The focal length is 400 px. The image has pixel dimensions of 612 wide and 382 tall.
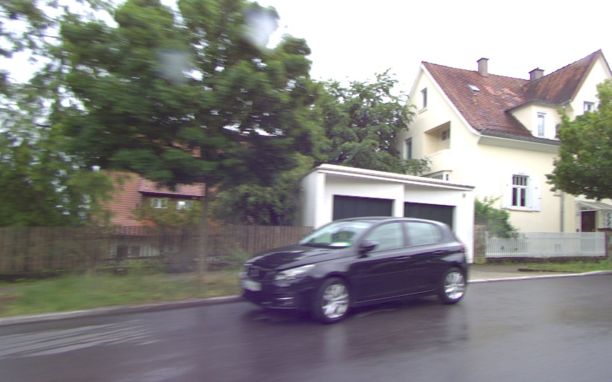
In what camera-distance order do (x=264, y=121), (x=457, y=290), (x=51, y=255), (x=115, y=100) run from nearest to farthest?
1. (x=115, y=100)
2. (x=457, y=290)
3. (x=264, y=121)
4. (x=51, y=255)

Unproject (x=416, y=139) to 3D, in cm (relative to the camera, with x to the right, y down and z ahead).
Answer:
(671, -300, 2489)

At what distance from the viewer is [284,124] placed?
760 centimetres

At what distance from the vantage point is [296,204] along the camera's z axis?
49.3ft

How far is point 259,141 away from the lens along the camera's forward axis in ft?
26.5

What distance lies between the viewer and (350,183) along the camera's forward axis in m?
14.0

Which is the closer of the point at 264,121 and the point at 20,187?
the point at 264,121

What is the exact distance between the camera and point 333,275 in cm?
579

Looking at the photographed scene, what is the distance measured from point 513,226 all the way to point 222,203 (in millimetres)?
14336

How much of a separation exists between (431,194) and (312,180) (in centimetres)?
493

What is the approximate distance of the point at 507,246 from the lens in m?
16.4

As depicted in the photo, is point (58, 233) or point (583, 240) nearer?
point (58, 233)

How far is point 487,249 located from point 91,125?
1469 centimetres

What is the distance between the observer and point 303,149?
8527mm

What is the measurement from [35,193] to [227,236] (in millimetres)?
5451

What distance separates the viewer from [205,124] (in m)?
8.16

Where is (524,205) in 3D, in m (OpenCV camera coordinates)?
(10.85, 0.69, 20.19)

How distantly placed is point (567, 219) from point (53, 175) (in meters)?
21.7

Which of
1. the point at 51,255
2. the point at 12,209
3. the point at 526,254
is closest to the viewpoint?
the point at 51,255

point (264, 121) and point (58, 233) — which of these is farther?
point (58, 233)

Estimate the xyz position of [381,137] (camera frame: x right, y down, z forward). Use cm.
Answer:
(458, -312, 2467)

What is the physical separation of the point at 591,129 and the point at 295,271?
12.6 meters

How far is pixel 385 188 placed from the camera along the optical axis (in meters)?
14.3
